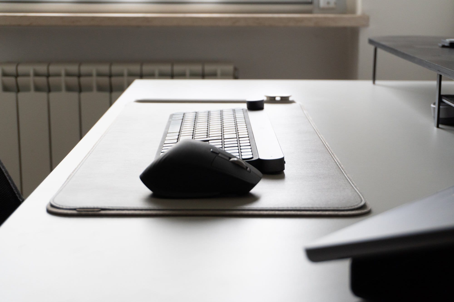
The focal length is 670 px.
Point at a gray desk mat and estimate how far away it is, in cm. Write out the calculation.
Location: (267, 197)
Edges: (74, 170), (349, 177)
Size in pixels = √((349 − 74)² + (177 − 170)²) = 275 px
Physical size ≈ 31.3 cm
Depth = focal length × physical size ÷ size in pixels = 670 × 31.3 ÷ 275 = 76.3 cm
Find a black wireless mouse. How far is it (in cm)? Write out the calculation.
Location: (198, 172)
Edges: (142, 172), (261, 173)
Size in pixels = √((261 − 142)² + (173 − 172)²) = 119 px
Physical size ≈ 12.7 cm
Depth = focal length × physical size ÷ size in pixels = 670 × 12.7 ÷ 119 = 71.5 cm
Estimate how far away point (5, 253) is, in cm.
62.7
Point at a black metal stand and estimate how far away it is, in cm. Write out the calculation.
Location: (374, 66)
Edges: (373, 84), (375, 47)
Size in pixels = √((375 − 373)² + (84 − 47)²) = 37 px
Physical size ≈ 7.6 cm
Depth = focal length × physical size ÷ size in pixels = 670 × 7.6 ÷ 37 = 137.6 cm
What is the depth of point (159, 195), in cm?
73.0
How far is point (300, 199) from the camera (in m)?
0.720
